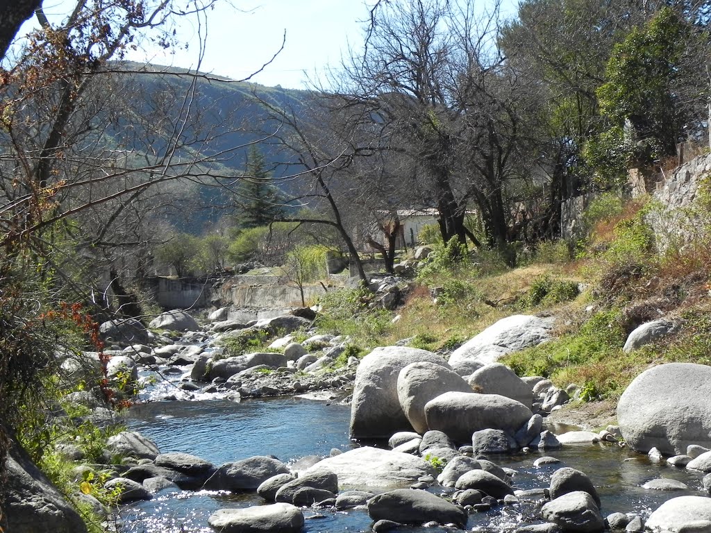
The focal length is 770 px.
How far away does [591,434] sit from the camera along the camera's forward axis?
9281 mm

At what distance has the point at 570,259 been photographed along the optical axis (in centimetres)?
2039

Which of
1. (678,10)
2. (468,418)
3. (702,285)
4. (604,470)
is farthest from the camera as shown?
(678,10)

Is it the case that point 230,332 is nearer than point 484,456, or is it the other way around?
point 484,456

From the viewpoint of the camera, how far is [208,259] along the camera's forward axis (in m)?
53.8

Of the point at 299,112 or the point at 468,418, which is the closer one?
the point at 468,418

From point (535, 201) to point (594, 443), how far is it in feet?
60.3

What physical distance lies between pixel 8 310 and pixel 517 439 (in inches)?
261

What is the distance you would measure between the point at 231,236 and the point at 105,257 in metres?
55.0

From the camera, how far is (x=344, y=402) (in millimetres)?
13766

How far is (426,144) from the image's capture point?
2447cm

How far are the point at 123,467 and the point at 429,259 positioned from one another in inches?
704

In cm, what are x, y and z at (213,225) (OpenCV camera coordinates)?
(-1320, -384, 7112)

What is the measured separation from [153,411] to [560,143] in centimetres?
1706

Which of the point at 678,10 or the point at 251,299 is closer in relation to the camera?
the point at 678,10

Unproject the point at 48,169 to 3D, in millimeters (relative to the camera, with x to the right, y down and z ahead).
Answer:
(-2845, -899, 7102)

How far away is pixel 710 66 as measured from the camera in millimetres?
19047

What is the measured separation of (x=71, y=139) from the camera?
24.5 feet

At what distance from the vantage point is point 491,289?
64.1 feet

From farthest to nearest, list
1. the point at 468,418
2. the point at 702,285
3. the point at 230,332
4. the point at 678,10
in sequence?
the point at 230,332, the point at 678,10, the point at 702,285, the point at 468,418

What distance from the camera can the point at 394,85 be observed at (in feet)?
84.8

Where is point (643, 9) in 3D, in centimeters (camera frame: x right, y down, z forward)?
(899, -802, 2384)

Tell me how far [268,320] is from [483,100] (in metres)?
10.5
